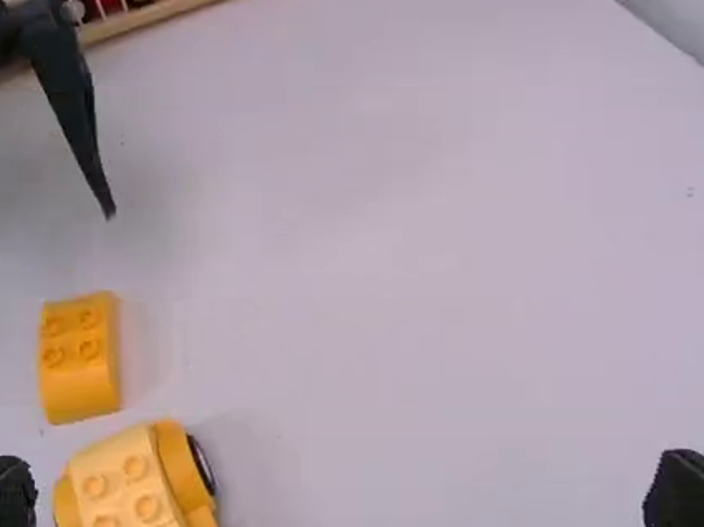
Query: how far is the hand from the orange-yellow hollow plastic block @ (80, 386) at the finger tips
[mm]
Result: 228 mm.
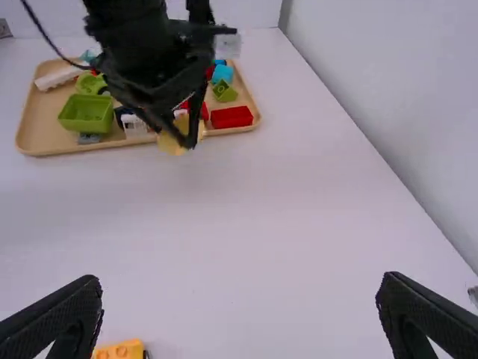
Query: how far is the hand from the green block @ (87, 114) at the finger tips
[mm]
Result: 450 mm.
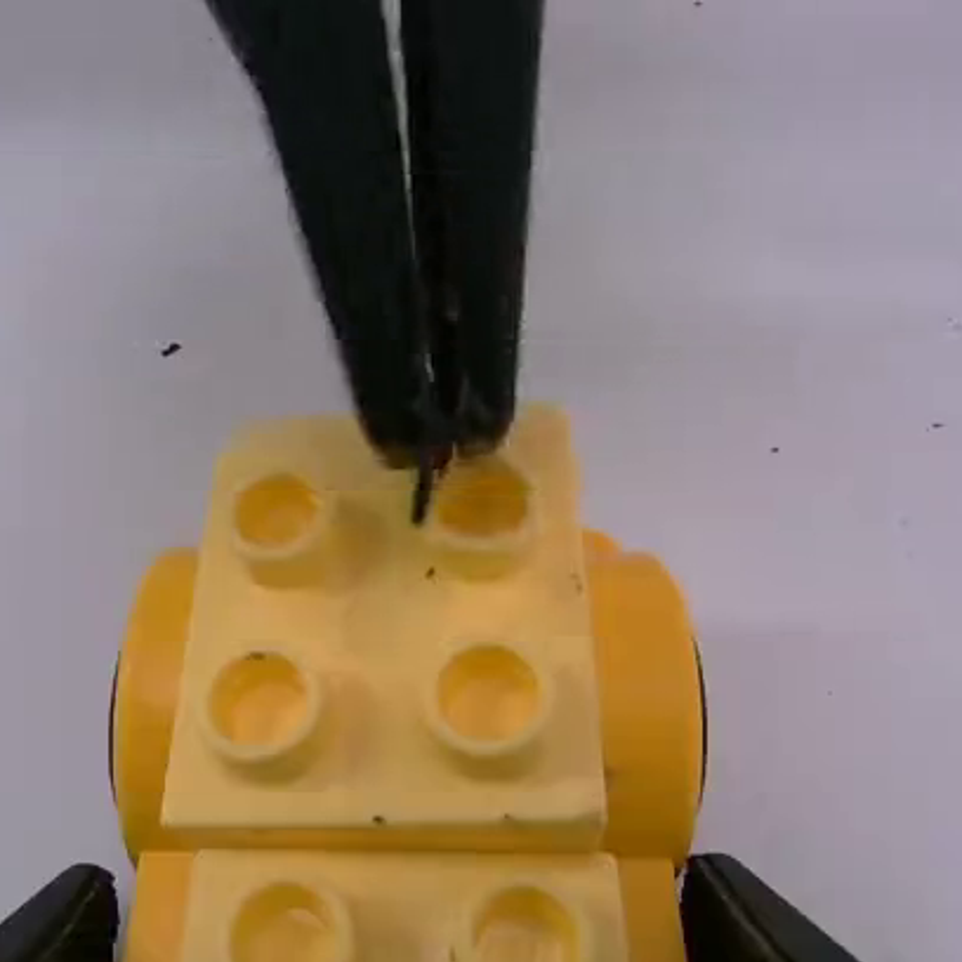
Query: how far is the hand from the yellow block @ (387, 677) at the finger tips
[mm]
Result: 37 mm.
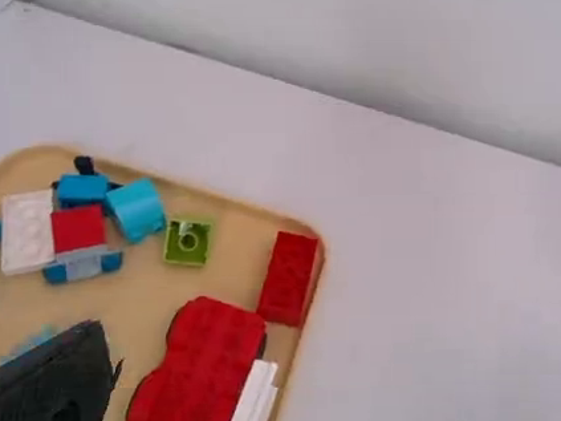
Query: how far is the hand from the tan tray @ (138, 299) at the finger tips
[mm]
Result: 316 mm.
